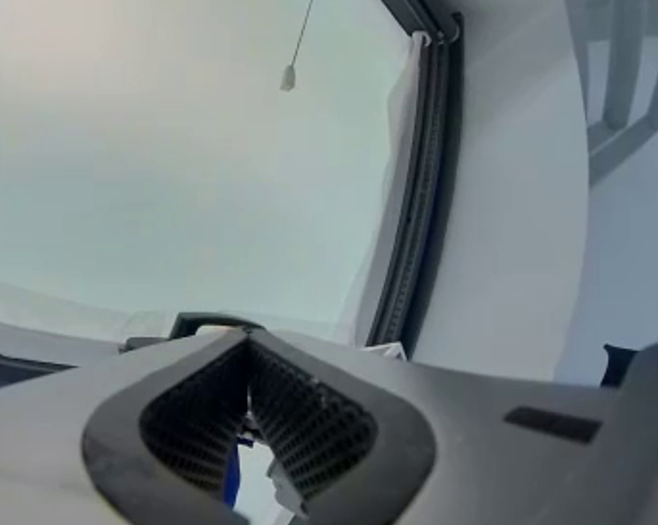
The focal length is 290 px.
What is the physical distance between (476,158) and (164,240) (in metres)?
0.59

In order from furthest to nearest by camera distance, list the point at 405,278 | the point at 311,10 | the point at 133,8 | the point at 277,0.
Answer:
the point at 405,278
the point at 311,10
the point at 277,0
the point at 133,8

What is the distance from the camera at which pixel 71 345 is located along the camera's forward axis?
0.22m

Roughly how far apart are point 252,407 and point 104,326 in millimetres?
249

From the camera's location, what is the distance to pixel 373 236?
0.57 metres

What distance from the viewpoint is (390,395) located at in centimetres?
7.9

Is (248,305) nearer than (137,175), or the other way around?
(137,175)

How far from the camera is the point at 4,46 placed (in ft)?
0.33

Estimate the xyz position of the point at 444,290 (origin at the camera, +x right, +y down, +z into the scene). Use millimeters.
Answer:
(220, 57, 580)

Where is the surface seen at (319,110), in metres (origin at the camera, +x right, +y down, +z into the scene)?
(-0.006, -0.229, 0.404)

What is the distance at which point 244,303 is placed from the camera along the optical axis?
0.39m

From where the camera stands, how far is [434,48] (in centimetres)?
56.3

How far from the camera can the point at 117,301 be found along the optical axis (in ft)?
0.86

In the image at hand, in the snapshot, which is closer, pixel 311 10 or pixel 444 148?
pixel 311 10

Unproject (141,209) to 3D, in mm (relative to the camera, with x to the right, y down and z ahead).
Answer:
(-191, -47, 253)

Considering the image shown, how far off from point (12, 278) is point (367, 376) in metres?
0.31

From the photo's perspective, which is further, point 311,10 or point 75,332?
point 311,10

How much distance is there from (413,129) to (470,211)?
8.07 inches

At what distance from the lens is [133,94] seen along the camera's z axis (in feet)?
0.69

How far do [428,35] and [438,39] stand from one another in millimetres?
29

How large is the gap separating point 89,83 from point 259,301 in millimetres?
344

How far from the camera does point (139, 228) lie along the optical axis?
257 millimetres

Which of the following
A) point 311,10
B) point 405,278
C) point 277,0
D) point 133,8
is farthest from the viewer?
point 405,278
